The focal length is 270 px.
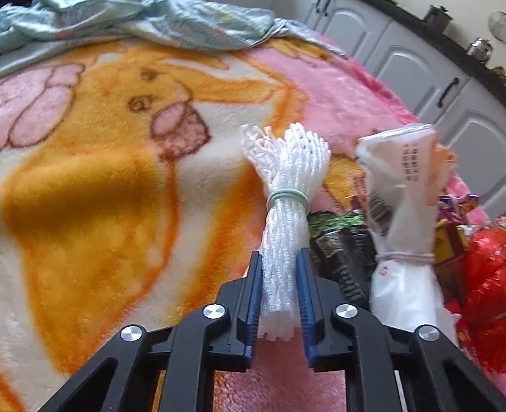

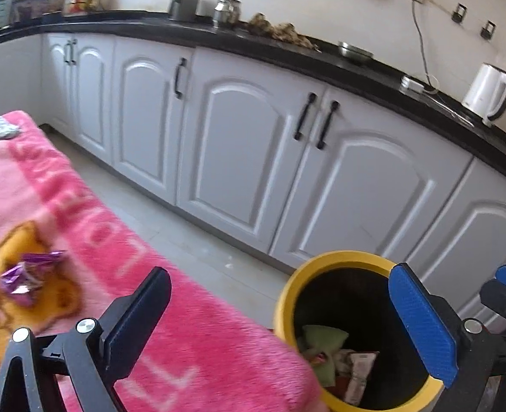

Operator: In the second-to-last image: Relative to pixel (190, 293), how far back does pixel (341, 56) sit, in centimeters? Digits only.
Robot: 32.9
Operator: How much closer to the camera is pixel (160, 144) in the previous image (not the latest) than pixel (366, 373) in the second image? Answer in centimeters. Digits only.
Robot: 19.5
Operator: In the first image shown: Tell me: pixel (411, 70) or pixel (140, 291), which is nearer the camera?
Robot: pixel (140, 291)
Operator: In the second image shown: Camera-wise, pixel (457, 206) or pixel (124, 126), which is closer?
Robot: pixel (457, 206)
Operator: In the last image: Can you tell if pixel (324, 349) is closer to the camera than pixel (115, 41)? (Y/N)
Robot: Y
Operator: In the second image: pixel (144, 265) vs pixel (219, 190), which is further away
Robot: pixel (219, 190)
